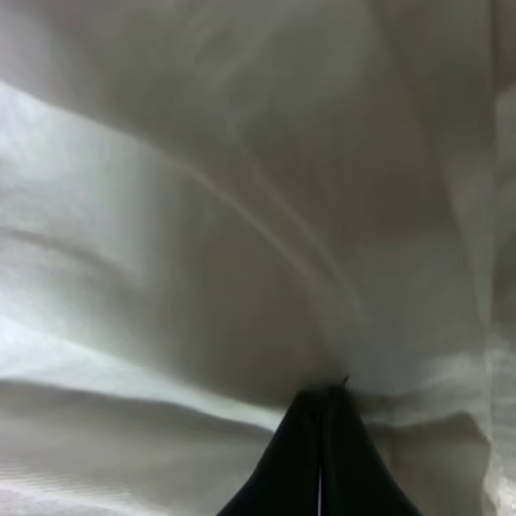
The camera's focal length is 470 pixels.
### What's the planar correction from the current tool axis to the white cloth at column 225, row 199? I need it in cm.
Go 1.7 centimetres to the left and 4.5 centimetres up.

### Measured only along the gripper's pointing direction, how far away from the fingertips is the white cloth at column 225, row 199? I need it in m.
The white cloth at column 225, row 199 is 0.010 metres ahead.

